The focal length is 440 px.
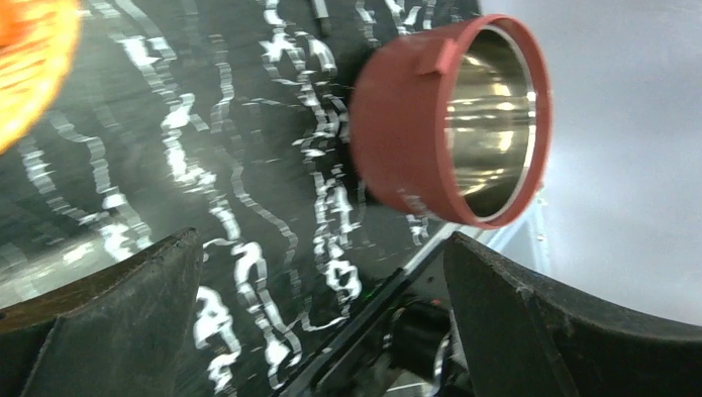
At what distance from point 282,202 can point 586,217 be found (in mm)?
411

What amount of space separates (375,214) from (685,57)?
304 millimetres

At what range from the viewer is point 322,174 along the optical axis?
1.051 feet

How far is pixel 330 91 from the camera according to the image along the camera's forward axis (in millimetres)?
317

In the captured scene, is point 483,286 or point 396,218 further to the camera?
point 396,218

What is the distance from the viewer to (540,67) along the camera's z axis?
12.99 inches

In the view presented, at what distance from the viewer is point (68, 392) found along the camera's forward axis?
0.232ft

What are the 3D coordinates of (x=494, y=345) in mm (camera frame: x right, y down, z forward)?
(34, 35, 107)

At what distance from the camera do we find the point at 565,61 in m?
0.451

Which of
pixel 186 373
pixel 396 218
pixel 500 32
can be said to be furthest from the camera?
pixel 396 218

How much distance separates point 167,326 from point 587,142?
0.491 metres

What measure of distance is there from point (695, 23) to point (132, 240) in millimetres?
461

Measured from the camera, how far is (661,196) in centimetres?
46.9

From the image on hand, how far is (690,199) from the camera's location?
452 millimetres

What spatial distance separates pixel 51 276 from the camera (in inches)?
8.13

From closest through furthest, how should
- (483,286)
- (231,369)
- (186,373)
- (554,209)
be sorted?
(483,286)
(186,373)
(231,369)
(554,209)

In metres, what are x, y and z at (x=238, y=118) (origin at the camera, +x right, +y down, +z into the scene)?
(-0.070, -0.050, 0.268)

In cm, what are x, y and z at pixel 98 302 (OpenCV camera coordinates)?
(-5.0, 2.0, 8.3)

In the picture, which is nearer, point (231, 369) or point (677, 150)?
point (231, 369)

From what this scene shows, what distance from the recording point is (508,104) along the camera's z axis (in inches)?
13.57

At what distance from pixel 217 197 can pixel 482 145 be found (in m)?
0.208

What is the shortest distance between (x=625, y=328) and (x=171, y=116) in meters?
0.231

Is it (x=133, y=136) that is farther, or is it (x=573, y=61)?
(x=573, y=61)
